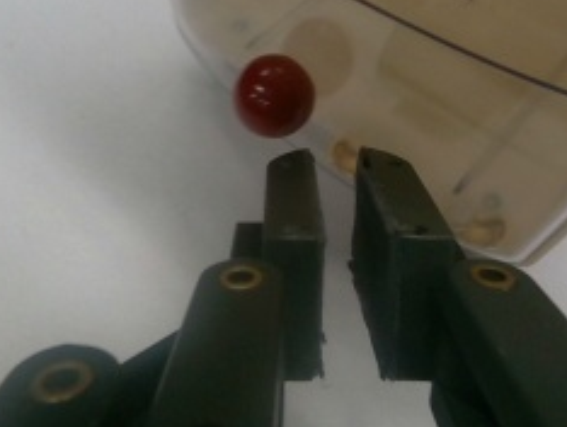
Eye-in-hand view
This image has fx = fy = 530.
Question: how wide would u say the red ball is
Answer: 0.016 m

